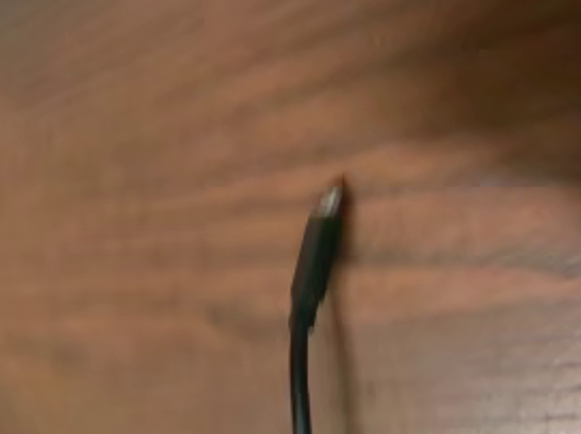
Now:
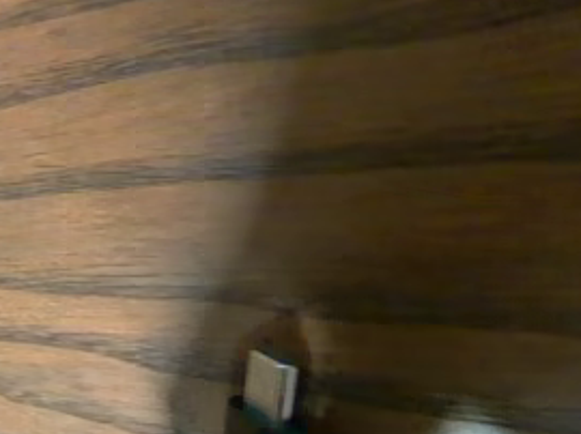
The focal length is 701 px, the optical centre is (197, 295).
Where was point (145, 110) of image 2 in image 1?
[254, 80]
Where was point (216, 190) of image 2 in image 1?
[280, 109]
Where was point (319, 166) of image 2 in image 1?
[319, 89]
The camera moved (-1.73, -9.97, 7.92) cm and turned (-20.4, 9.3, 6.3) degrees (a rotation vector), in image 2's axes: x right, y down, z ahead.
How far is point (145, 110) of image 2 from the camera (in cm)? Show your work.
Same point in image 1: (254, 80)
Lens distortion: small
With the camera's turn undone = (254, 80) rotated by (20.4, -9.3, -6.3) degrees = (94, -243)
Parallax in y = -243 − 110 = -353 px
Pixels from centre = -243 − 295 = -538 px
Depth = (focal length × move down − pixels from centre × move ahead) / parallax = (701 × (-9.97) − (-538) × 7.92) / (-353) = (-6988.97 − (-4260.96)) / (-353) = -2728.01 / (-353) = 7.7 cm
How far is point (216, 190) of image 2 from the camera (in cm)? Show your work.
Same point in image 1: (280, 109)
Lens distortion: small
With the camera's turn undone = (280, 109) rotated by (20.4, -9.3, -6.3) degrees = (129, -202)
Parallax in y = -202 − 190 = -392 px
Pixels from centre = -202 − 295 = -497 px
Depth = (focal length × move down − pixels from centre × move ahead) / parallax = (701 × (-9.97) − (-497) × 7.92) / (-392) = (-6988.97 − (-3936.24)) / (-392) = -3052.73 / (-392) = 7.8 cm
